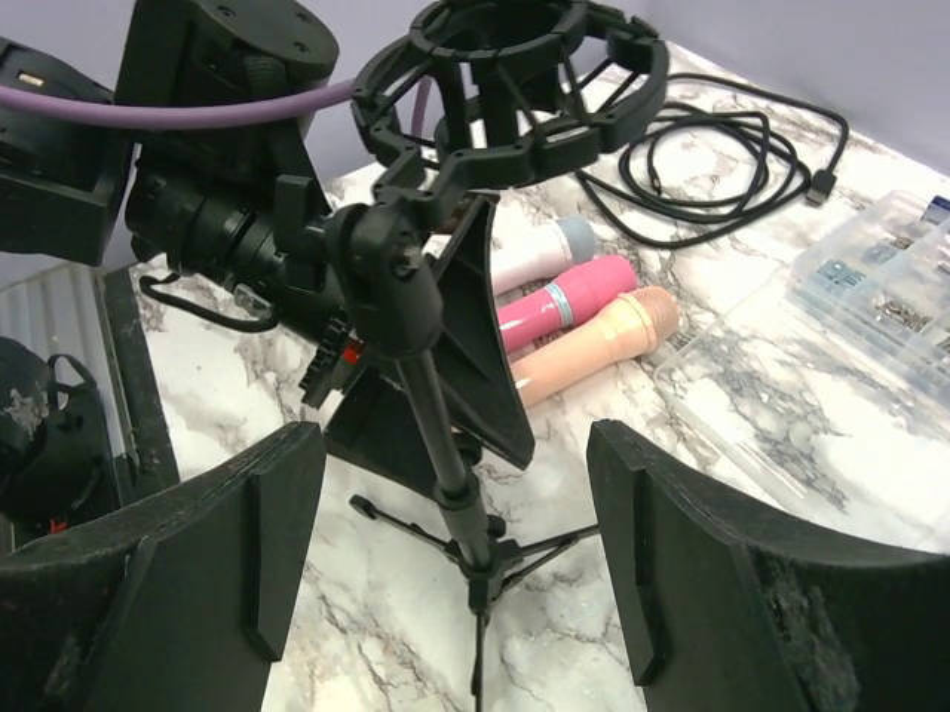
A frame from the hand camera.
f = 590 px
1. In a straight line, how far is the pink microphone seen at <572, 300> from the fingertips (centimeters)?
31.5
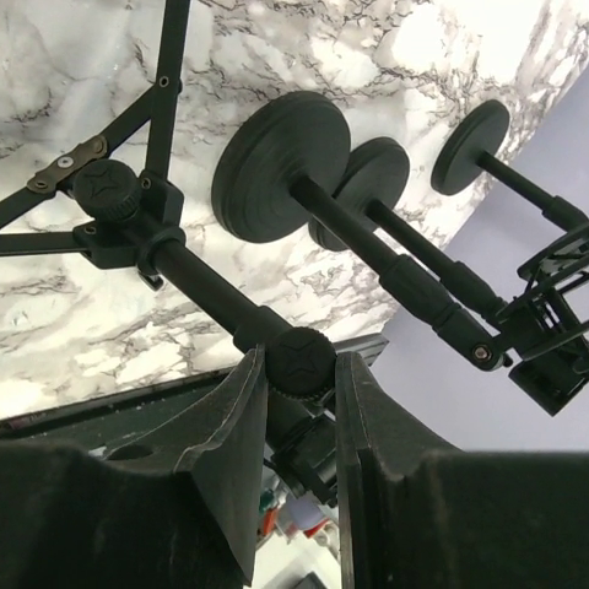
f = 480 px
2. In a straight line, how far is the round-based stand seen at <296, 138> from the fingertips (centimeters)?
18.8
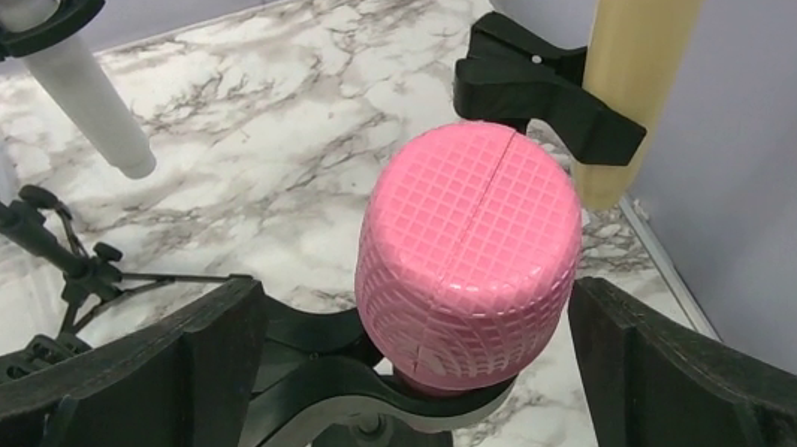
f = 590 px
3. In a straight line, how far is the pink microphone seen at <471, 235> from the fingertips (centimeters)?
6.0
